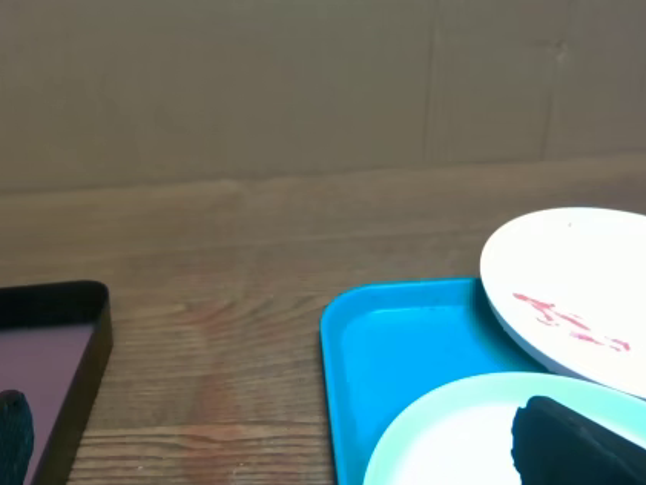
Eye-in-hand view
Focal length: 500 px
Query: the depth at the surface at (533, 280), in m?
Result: about 0.381 m
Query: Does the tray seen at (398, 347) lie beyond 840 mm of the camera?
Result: no
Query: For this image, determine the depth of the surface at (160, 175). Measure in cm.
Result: about 60.6 cm
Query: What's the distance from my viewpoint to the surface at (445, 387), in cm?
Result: about 28.6 cm
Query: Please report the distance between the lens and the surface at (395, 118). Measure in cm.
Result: about 59.6 cm
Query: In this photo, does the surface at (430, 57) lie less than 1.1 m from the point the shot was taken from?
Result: yes
